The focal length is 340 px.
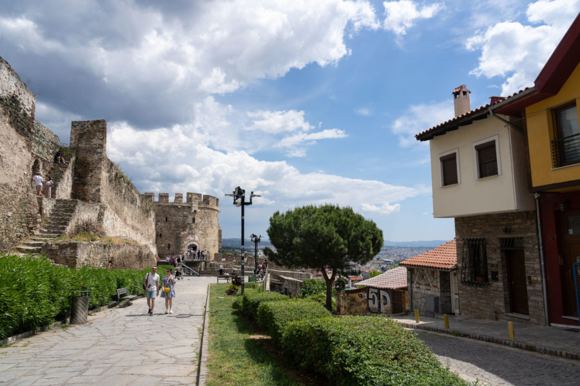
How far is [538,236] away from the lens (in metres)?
10.5

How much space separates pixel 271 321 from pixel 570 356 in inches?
253

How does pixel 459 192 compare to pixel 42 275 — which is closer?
pixel 42 275

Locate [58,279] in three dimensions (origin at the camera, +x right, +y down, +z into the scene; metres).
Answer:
(-6.06, 2.27, 8.93)

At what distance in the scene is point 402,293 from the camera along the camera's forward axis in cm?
1950

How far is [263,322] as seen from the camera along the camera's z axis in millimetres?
8484

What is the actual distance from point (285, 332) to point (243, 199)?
1014 centimetres

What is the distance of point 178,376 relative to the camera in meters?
5.47

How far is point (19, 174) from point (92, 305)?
22.5 feet

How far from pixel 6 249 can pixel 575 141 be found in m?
18.9

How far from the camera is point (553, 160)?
9.57 m

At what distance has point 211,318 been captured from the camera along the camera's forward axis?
35.5 feet

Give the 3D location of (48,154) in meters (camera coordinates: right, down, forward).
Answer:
(-11.92, -1.89, 16.86)

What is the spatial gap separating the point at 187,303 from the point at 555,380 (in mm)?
13069

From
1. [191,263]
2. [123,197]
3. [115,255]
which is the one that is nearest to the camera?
[115,255]

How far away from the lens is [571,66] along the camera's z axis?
935 cm

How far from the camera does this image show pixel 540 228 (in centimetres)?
1045

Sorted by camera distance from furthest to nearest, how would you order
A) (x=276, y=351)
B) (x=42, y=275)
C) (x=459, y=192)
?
(x=459, y=192)
(x=42, y=275)
(x=276, y=351)

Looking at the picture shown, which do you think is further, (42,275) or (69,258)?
(69,258)

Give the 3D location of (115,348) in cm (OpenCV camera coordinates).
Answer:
(-359, 320, 702)

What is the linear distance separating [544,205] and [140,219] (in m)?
27.9

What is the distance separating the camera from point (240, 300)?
13.4m

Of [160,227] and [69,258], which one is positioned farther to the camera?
[160,227]
